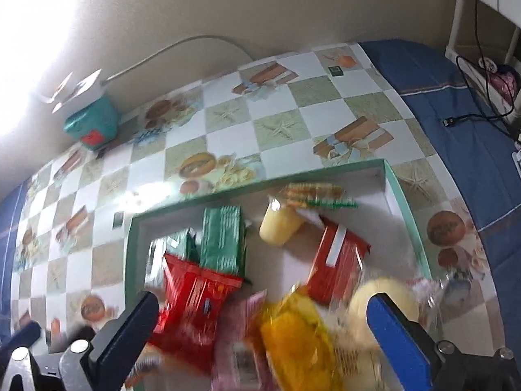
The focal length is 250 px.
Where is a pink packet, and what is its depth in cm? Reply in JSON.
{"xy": [242, 348], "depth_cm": 17.7}
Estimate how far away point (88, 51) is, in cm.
27.0
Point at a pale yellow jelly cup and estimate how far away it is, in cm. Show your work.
Position in the image: (280, 225)
Opposite edges: (265, 211), (292, 236)
Apparent size = √((292 - 265)² + (236 - 211)²) = 37 px
Physical size ≈ 3.3 cm
Depth = focal length × physical size / apparent size = 250 × 3.3 / 37 = 22.3 cm
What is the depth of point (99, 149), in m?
0.389
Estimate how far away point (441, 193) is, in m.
0.228
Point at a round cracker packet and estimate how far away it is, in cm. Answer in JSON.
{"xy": [311, 193], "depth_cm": 20.4}
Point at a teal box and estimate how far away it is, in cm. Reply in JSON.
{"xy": [93, 126], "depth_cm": 33.7}
